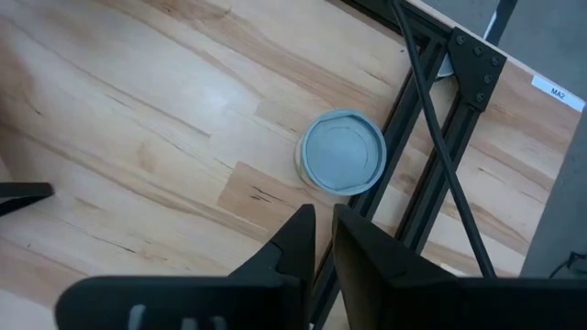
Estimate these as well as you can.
[INFO] the pale-blue-topped can at pixel 342,154 left/right of gripper: Right.
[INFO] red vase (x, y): Red vase not visible.
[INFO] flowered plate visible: No.
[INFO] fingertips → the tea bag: Not in this picture.
